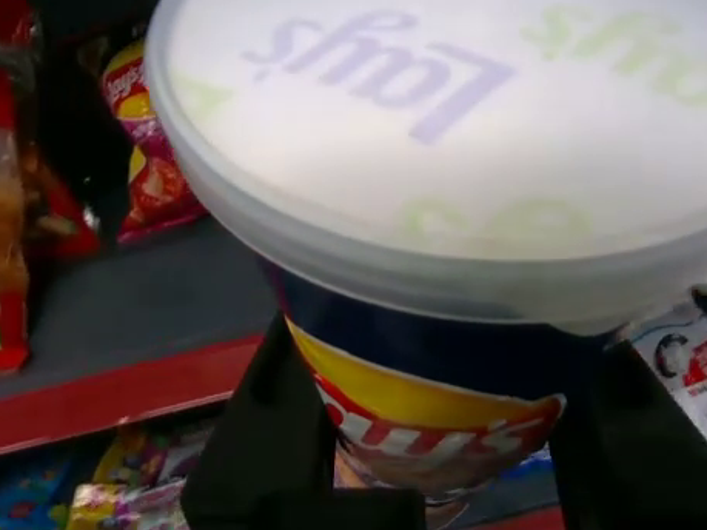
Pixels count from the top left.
Measured from the camera, the farther of point (x=42, y=499) and point (x=59, y=278) is point (x=42, y=499).
Measured from the camera, the farther of point (x=133, y=501) and point (x=5, y=251) is point (x=133, y=501).
Measured from the camera, the farther of point (x=28, y=219) and point (x=43, y=516) is point (x=43, y=516).
The scene depth at point (x=68, y=227) is 50 cm.
Point (x=43, y=516) and point (x=59, y=278) are 48 cm apart.
